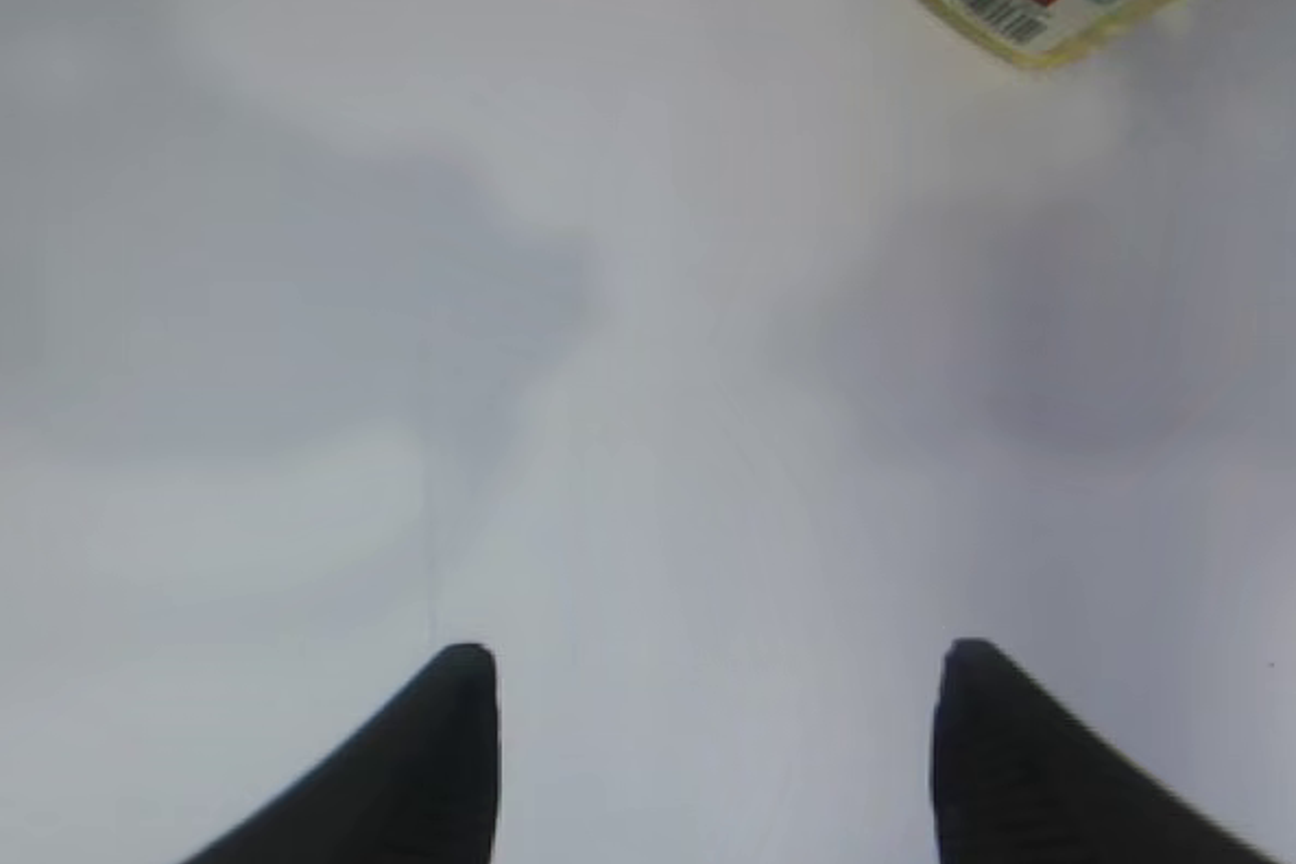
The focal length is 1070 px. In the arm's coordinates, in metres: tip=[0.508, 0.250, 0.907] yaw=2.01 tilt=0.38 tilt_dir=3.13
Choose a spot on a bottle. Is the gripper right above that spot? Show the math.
Bottle: at (1039, 5)
Going straight down, the gripper lands at: (611, 547)
Offset right in the picture ~ 0.091 m
Offset up in the picture ~ 0.123 m
Picture right, in the arm's axes = (cos(yaw), sin(yaw)) = (cos(2.01), sin(2.01)) = (-0.425, 0.905)
Picture up, in the arm's axes = (-sin(yaw), cos(yaw)) = (-0.905, -0.425)
Move = offset right * picture right + offset up * picture up = 0.091 * (-0.425, 0.905) + 0.123 * (-0.905, -0.425) = (-0.150, 0.030) m
Goal = tip + move = (0.508, 0.250) + (-0.150, 0.030) = (0.358, 0.280) m
Distance to move = sqrt((-0.150)**2 + 0.030**2) = 0.153 m
Lined up (within 0.02 m)? 0.153 >= 0.02, so no
